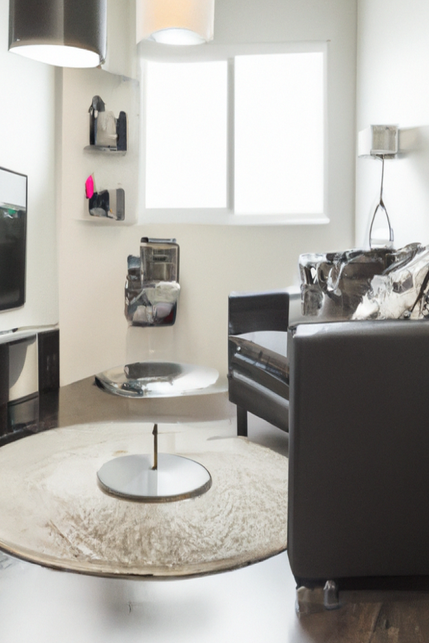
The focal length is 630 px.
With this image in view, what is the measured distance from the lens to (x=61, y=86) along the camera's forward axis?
3995mm

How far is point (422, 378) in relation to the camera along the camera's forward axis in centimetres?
175

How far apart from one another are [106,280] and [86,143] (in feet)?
3.11

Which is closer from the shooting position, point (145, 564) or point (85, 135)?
point (145, 564)

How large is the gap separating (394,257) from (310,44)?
1968 millimetres

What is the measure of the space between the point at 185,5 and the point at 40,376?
6.77 ft

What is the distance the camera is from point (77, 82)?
3996 millimetres

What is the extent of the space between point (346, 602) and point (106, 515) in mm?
827

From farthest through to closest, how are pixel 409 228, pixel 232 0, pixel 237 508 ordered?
1. pixel 232 0
2. pixel 409 228
3. pixel 237 508

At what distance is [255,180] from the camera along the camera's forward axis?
14.7 ft

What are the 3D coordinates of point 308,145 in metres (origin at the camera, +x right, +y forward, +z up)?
(0.67, 4.42, 1.25)

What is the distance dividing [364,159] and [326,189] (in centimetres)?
33

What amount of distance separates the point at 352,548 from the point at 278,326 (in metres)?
1.60

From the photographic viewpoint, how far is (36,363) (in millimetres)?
3333

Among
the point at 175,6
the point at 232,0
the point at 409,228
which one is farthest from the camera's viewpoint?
the point at 232,0

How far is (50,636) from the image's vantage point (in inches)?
63.9

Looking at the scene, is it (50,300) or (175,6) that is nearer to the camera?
(175,6)

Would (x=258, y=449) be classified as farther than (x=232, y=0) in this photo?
No

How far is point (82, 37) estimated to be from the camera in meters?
2.01

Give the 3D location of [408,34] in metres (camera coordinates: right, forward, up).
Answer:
(1.07, 3.43, 1.59)

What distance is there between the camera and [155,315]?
4.22 m

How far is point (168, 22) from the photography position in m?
2.93

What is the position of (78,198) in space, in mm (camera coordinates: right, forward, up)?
(-900, 4097, 816)
